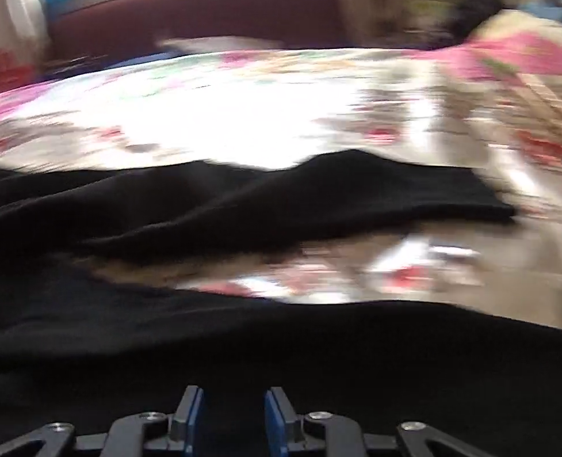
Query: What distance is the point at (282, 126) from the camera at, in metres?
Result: around 0.603 m
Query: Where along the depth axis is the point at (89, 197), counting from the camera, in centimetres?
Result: around 40.5 cm
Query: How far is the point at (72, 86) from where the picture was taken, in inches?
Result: around 42.0 in
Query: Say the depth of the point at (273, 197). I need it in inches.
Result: around 15.2 in
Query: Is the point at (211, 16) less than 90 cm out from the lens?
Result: no
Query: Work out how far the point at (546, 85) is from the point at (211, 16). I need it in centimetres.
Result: around 164.6 cm
